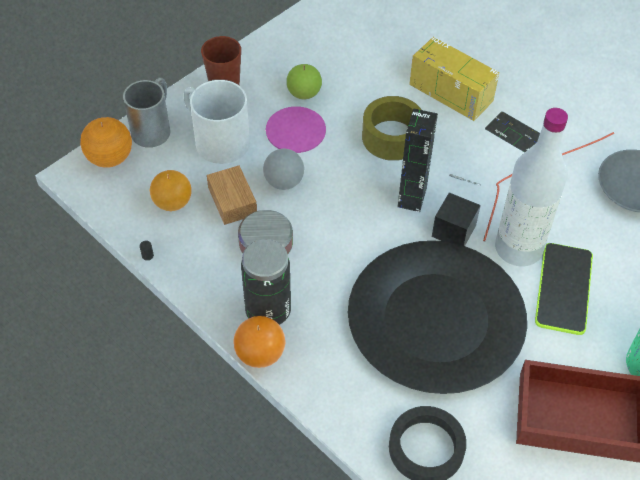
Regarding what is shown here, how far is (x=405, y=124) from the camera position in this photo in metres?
1.754

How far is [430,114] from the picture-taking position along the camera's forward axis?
1.523m

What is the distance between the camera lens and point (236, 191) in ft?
5.327

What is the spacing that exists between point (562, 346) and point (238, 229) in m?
0.519

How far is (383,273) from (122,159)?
0.469 meters

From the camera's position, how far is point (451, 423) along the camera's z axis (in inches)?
55.19

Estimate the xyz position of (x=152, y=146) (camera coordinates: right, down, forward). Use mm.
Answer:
(-282, -157, 1719)

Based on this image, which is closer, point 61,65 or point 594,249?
point 594,249

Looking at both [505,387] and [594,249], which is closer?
[505,387]

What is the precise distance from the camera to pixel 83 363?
2.224m

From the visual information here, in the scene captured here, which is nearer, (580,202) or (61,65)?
(580,202)

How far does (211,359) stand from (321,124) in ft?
2.327

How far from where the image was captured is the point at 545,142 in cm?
138.8

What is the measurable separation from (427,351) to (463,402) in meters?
0.093

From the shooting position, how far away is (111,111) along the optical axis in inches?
104.68

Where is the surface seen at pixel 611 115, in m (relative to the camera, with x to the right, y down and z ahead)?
(0.506, -0.216, 1.772)

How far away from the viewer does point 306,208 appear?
64.85 inches
